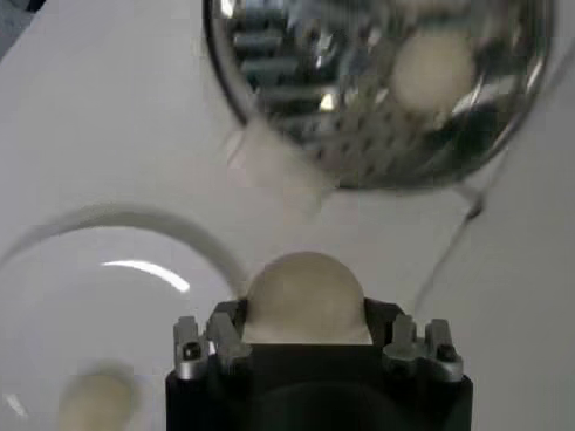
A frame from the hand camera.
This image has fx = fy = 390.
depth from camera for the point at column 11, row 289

about 41.0 cm

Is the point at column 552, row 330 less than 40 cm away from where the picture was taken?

no

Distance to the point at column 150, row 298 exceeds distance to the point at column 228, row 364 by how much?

about 31.5 cm

